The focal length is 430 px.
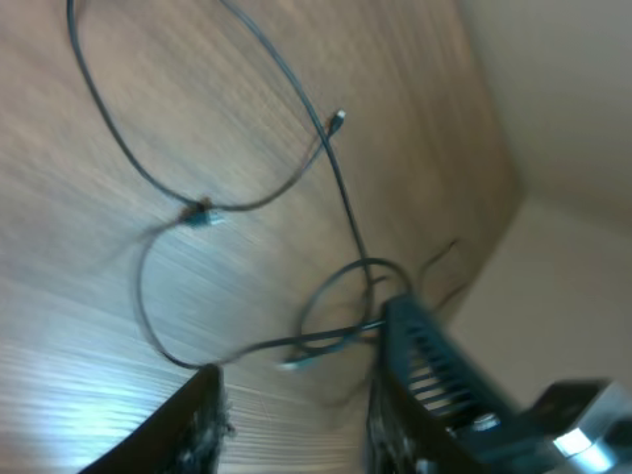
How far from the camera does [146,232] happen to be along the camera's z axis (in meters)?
0.341

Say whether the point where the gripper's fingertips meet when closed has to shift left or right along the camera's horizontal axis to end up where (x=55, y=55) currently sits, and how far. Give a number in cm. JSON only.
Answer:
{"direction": "left", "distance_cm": 15.7}

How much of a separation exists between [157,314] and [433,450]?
1.170 ft

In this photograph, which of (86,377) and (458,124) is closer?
(86,377)

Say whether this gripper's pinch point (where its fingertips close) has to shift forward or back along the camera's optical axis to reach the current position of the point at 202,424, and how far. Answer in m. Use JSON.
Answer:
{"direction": "back", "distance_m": 0.020}

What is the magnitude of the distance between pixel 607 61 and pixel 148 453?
1.845 feet

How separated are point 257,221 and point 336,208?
0.355 ft

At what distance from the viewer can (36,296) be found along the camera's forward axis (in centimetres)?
30.1

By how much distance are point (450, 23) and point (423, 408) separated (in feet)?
1.705

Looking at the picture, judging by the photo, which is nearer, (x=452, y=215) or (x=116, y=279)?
(x=116, y=279)

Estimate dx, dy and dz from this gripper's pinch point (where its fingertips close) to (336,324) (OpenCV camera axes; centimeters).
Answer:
(3.1, 8.4, 48.2)

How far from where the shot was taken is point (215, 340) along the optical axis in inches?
17.25

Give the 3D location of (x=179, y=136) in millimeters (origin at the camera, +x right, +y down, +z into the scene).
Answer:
(-107, -79, 330)

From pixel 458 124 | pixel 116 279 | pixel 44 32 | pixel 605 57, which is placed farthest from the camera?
pixel 458 124

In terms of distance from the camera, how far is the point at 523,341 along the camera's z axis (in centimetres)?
77.3

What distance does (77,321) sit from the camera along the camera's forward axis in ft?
1.082

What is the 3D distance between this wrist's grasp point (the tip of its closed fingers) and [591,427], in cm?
16.3

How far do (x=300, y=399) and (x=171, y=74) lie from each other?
45.5 cm

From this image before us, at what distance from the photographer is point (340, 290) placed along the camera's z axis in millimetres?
552

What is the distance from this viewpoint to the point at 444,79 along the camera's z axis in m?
0.527

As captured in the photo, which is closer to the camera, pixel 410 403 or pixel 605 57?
pixel 410 403

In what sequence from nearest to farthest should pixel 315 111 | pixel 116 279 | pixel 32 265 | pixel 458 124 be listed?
pixel 32 265, pixel 116 279, pixel 315 111, pixel 458 124

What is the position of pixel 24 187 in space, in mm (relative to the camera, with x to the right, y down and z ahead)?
(-191, -32, 271)

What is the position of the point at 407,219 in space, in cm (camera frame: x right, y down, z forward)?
(12.5, -2.4, 59.3)

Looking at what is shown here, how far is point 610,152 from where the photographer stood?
0.587 meters

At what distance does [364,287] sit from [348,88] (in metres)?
0.272

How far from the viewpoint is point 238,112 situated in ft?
1.171
